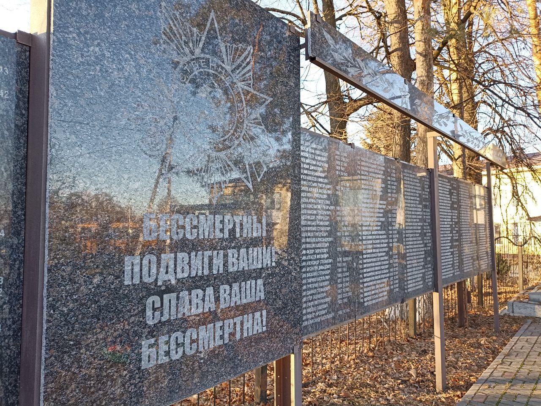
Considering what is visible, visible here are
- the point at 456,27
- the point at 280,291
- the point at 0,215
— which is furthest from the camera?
the point at 456,27

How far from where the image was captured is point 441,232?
238 inches

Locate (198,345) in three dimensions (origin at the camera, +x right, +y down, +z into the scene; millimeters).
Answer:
(-321, 640, 1827)

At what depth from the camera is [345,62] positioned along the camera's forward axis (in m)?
2.95

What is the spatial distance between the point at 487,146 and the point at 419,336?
347 centimetres

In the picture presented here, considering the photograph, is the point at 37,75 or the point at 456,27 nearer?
the point at 37,75

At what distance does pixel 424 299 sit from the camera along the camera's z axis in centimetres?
796

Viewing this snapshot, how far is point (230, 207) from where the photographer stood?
2033mm

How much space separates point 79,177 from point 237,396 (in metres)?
3.64

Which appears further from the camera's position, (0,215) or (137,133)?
(137,133)

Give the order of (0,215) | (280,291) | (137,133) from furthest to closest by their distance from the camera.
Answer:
(280,291)
(137,133)
(0,215)

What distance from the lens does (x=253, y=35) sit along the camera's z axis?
88.9 inches

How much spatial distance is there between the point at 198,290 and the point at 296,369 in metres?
1.04

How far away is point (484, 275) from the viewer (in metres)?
13.8

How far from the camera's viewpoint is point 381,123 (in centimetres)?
832

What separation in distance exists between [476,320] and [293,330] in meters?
7.82

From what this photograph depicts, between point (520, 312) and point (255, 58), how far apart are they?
9346 millimetres

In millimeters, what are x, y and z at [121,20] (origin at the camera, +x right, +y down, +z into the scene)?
(-586, -717, 1605)

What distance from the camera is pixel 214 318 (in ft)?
6.28

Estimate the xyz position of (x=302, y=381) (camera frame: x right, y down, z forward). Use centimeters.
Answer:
(39, 215, 490)

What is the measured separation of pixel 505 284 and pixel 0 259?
1569 cm

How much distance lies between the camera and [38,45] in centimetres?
142

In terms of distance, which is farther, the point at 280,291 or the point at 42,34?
the point at 280,291
